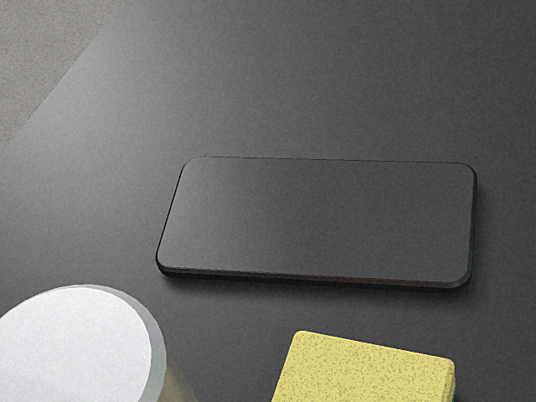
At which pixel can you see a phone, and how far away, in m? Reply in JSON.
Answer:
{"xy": [322, 224], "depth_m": 0.461}

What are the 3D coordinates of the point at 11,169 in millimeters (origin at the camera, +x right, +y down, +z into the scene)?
(-147, -18, 535)

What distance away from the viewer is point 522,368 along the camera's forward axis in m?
0.404

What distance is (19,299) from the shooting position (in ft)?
1.561

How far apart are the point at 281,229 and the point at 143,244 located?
0.074 meters

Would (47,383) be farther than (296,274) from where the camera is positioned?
No

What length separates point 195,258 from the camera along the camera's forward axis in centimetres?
46.2

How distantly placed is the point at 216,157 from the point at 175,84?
7.5 centimetres

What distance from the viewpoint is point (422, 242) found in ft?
1.455

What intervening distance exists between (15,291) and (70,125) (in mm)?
115

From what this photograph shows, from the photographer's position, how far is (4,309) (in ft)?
1.554

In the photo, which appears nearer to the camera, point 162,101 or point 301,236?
point 301,236

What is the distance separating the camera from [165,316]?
1.487ft

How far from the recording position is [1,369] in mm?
319

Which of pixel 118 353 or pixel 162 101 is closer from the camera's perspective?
pixel 118 353

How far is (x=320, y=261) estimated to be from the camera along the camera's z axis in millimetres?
447

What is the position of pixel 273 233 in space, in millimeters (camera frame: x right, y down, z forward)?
(3, 16, 463)

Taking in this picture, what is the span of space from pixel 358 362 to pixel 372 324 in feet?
0.140
